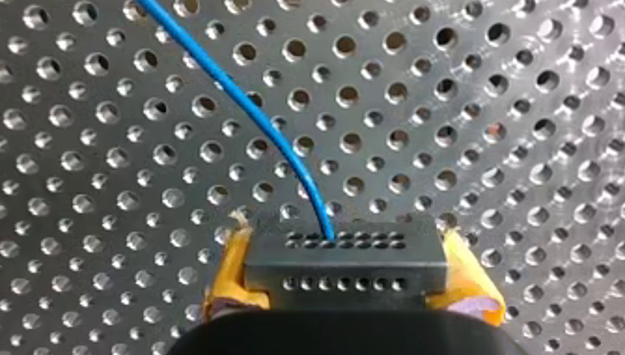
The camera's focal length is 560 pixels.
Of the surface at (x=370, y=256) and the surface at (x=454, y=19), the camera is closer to the surface at (x=370, y=256).
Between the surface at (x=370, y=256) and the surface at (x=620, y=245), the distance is seven inches.
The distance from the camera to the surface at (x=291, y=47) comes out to nine inches.
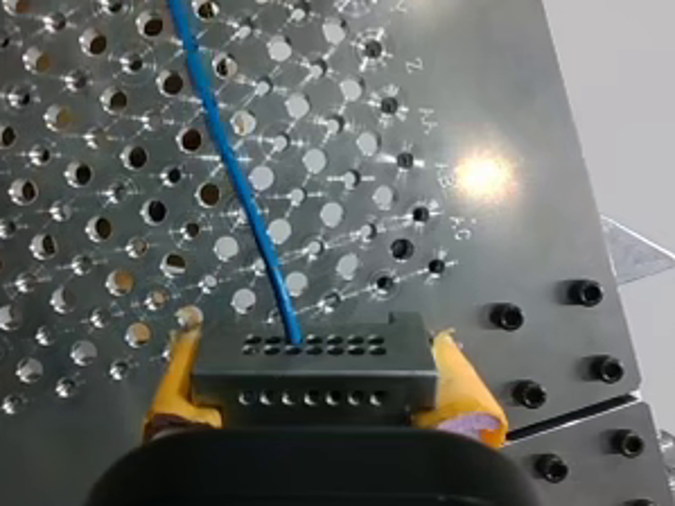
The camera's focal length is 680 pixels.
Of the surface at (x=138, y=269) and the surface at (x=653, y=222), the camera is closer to the surface at (x=138, y=269).
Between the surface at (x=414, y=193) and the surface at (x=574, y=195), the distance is two inches.
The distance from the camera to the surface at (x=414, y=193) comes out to ten inches.
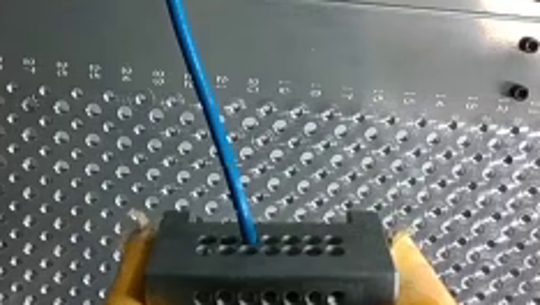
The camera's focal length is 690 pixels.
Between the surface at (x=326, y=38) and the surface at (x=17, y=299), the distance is eleven inches.
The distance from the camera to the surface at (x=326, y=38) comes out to seventeen inches.
